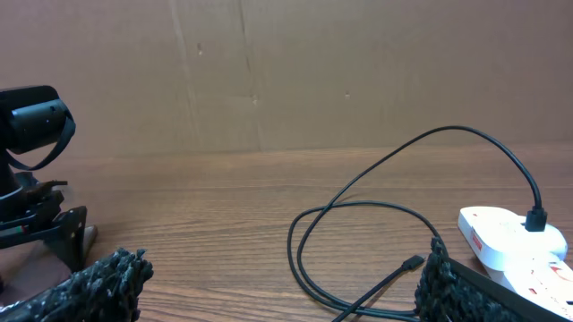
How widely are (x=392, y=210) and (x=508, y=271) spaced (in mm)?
157

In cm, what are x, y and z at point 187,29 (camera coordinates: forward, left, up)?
(58.0, 19.3, 26.3)

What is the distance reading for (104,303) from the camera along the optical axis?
7.6cm

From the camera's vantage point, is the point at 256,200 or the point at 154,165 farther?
the point at 154,165

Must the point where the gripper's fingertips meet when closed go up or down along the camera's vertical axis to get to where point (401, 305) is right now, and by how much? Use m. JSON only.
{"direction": "down", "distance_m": 0.106}

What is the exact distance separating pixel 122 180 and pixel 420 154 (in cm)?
60.4

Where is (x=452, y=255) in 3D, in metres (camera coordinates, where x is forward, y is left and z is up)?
(0.326, -0.191, -0.108)

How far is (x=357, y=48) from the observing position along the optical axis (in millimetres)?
546

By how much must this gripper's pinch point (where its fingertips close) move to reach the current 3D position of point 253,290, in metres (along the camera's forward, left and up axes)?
(0.218, 0.032, -0.106)

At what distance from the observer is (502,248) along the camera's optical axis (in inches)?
10.35

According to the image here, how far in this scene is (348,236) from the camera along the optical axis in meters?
0.37

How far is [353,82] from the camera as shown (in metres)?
0.57

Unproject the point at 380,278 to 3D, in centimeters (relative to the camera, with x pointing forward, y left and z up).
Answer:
(30.9, -10.4, -12.7)

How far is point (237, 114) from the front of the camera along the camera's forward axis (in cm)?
63.8

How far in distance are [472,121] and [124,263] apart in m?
0.65

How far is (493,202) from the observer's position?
402mm

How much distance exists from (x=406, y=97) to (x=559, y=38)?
0.25 metres

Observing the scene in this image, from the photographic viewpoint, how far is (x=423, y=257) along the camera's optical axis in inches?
12.91

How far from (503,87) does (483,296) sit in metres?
0.61

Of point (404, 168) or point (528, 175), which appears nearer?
point (528, 175)

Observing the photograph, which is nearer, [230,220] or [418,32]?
[230,220]

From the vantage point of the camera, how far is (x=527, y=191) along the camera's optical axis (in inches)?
16.33

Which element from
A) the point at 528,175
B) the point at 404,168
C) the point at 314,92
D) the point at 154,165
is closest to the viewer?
the point at 528,175

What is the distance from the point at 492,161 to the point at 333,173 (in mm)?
278

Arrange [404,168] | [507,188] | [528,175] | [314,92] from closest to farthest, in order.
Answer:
[528,175], [507,188], [404,168], [314,92]

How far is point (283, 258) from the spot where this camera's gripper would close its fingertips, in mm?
271

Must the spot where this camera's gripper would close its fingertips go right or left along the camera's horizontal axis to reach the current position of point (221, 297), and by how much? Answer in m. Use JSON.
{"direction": "left", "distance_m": 0.067}
